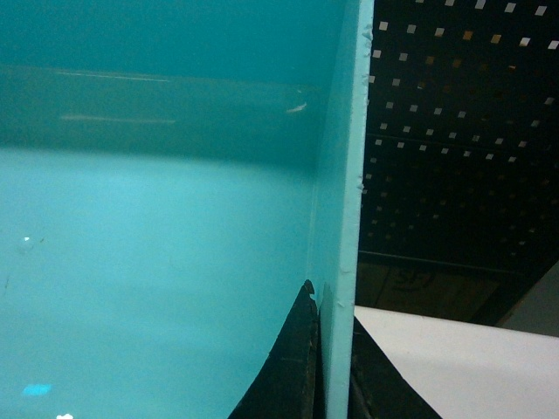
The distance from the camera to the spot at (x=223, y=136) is 0.190 m.
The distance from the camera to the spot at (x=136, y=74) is 0.199 m.
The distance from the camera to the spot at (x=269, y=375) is 0.067 m.
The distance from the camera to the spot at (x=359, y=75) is 0.075 m.
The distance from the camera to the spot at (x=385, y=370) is 0.069 m.
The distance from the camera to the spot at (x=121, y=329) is 0.166 m.
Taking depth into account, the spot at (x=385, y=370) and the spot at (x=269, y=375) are 0.023 m apart.
